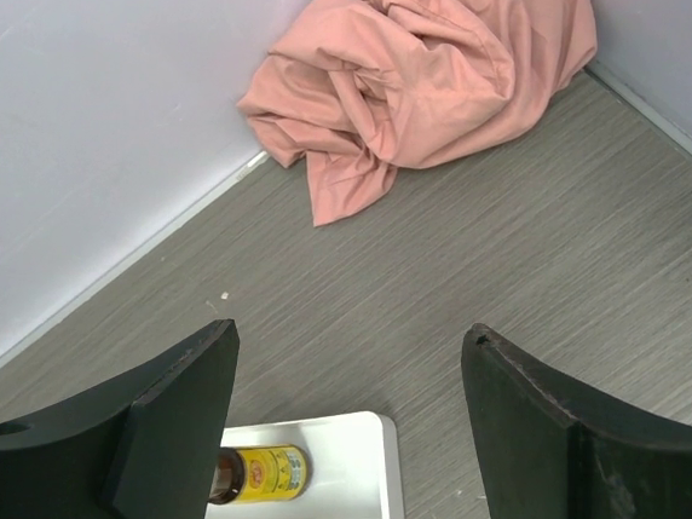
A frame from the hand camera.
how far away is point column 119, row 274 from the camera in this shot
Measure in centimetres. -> Close to 58.5 centimetres.
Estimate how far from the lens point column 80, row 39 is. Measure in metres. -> Somewhere near 0.411 metres.
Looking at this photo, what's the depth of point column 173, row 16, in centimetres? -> Close to 43.3 centimetres.
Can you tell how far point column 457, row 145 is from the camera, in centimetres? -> I'd estimate 44.3 centimetres.
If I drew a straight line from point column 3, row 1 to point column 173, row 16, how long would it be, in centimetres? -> My estimate is 11.8 centimetres.
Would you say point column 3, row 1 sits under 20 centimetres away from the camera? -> no
